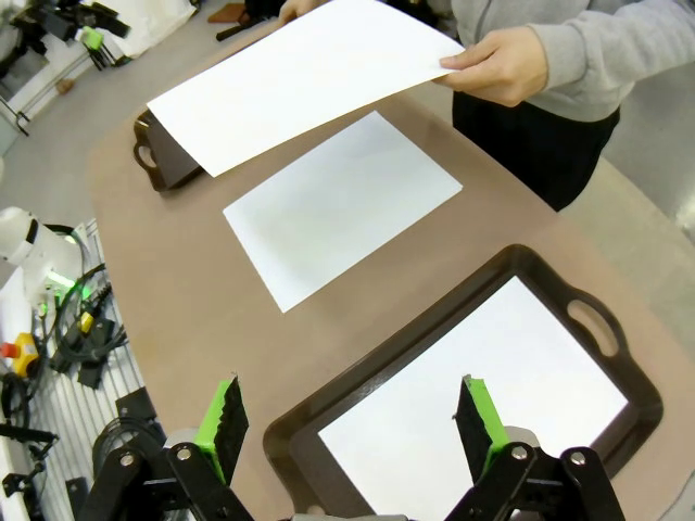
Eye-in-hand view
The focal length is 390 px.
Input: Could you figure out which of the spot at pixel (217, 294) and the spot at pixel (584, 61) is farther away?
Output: the spot at pixel (217, 294)
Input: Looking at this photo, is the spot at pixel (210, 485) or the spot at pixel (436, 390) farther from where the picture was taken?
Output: the spot at pixel (436, 390)
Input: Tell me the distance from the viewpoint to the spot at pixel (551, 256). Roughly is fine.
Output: around 0.45 metres
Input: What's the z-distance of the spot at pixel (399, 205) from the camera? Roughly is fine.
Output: around 0.53 metres
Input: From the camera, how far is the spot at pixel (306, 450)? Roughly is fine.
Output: around 0.41 metres
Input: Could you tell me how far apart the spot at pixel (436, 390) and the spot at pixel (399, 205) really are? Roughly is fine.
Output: around 0.25 metres
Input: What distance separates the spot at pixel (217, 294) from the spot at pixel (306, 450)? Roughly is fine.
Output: around 0.25 metres
